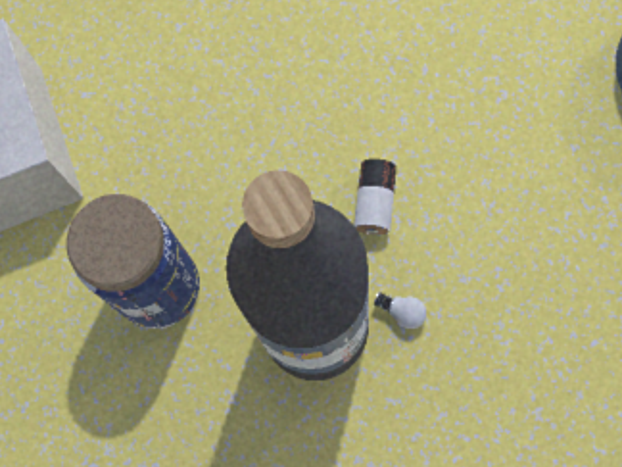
Prompt: What's the distance from my viewpoint to point (x=503, y=410)?
Response: 0.684 metres

Prompt: How much farther from the viewer is point (x=66, y=185) than the bottle at (x=300, y=277)?
Response: 0.228 metres

Prompt: How much distance separates the camera from point (x=156, y=285)?
Response: 0.605 metres

Prompt: From the camera, how far is point (x=18, y=95)?
Response: 0.667 metres

Prompt: Of the two, point (x=77, y=293) and point (x=336, y=333), which one is farther back?
Response: point (x=77, y=293)

Prompt: If I drew a straight line from the bottle at (x=300, y=277) to point (x=503, y=410), how long would it be?
Response: 0.266 metres

Prompt: From this vantage point, how far off is point (x=66, y=202)?
Response: 0.733 metres

